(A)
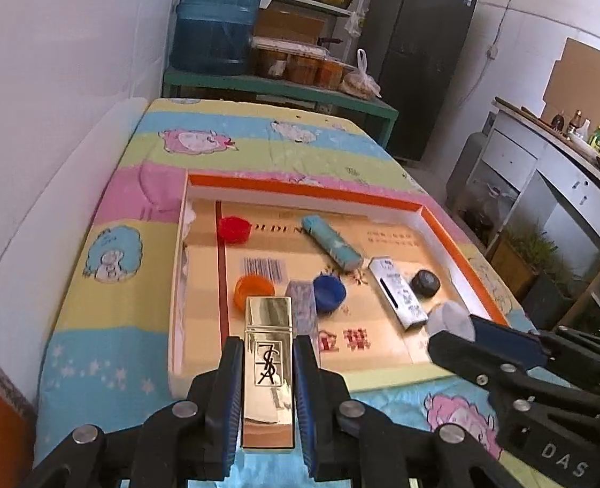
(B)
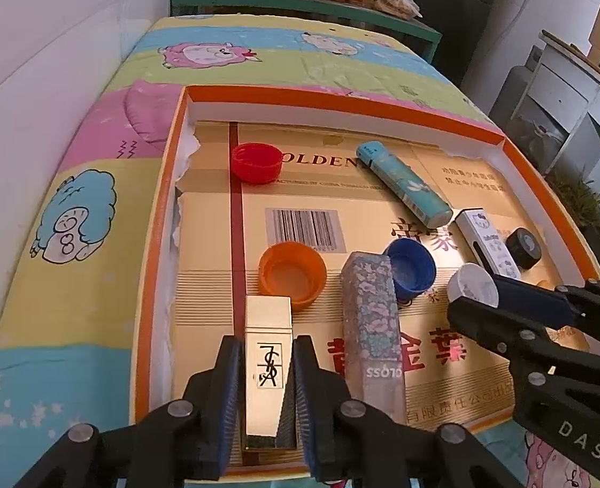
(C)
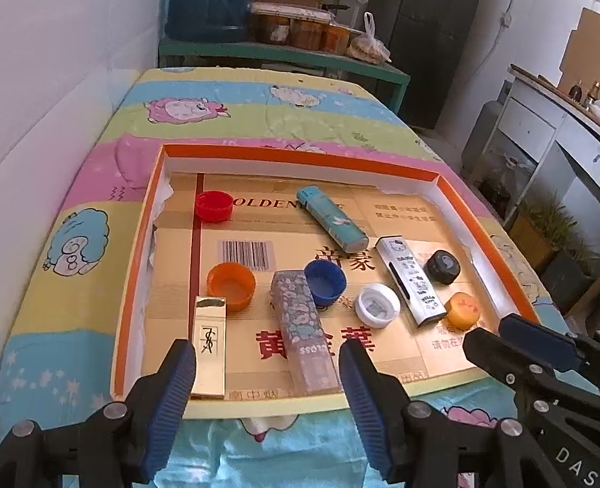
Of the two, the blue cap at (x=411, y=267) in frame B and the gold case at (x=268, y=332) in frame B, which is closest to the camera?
It looks like the gold case is nearer.
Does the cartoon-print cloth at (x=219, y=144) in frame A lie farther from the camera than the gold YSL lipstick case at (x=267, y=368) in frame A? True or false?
true
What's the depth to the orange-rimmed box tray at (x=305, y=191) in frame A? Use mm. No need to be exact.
Roughly 367 mm.
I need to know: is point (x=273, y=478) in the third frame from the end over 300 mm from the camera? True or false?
false
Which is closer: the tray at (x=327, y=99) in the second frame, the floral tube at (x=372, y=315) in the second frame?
The floral tube is closer.
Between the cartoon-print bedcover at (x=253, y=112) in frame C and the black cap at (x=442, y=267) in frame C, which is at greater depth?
The more distant is the cartoon-print bedcover.
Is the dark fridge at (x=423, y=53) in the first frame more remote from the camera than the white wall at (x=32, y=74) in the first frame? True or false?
true
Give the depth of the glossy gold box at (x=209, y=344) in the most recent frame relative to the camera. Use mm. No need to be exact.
Approximately 159 mm.
